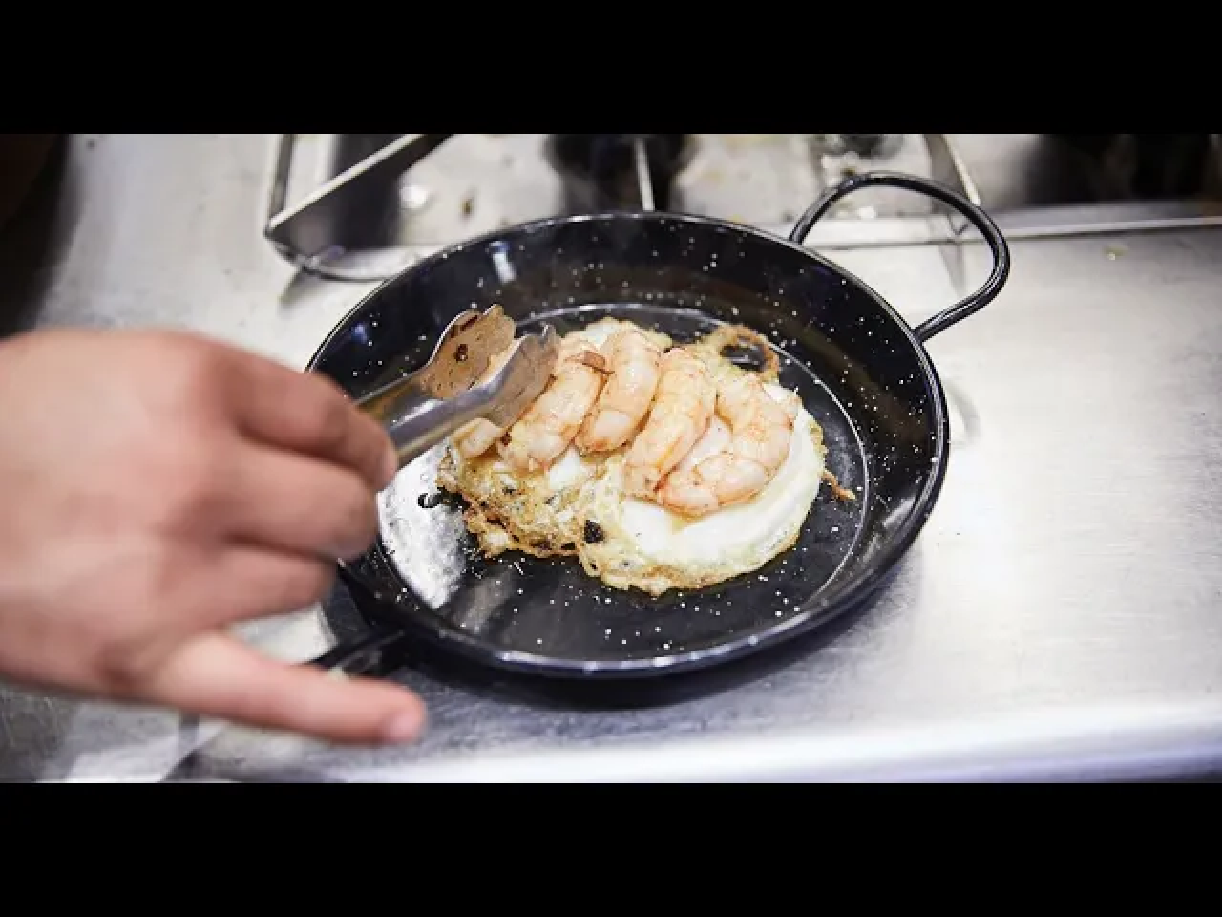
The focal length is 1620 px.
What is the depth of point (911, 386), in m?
0.533
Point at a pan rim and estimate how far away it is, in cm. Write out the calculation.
Location: (741, 640)
Endpoints: (306, 365), (936, 503)
Size in the image = sqrt((936 - 306)^2 + (503 - 365)^2) = 645 px
Actual size: about 18.5 cm
Depth = focal length * actual size / size in the image = 1620 * 18.5 / 645 = 46.5 cm
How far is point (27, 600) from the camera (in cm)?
38.7
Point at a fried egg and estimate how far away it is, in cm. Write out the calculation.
Location: (632, 522)
Endpoints: (438, 480), (808, 511)
Size in the image = sqrt((808 - 438)^2 + (511 - 480)^2) = 371 px
Actual size: about 11.9 cm
Depth = focal length * actual size / size in the image = 1620 * 11.9 / 371 = 52.0 cm
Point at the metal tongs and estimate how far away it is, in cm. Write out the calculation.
Location: (464, 383)
Endpoints: (382, 426), (554, 331)
Size in the image = sqrt((554 - 382)^2 + (426 - 331)^2) = 196 px
Actual size: about 6.2 cm
Depth = focal length * actual size / size in the image = 1620 * 6.2 / 196 = 51.2 cm
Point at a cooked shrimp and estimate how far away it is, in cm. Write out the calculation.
Location: (671, 421)
Endpoints: (636, 495), (697, 358)
Size in the image = sqrt((697 - 636)^2 + (495 - 358)^2) = 150 px
Actual size: about 4.9 cm
Depth = focal length * actual size / size in the image = 1620 * 4.9 / 150 = 52.9 cm
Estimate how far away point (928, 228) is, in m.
0.631
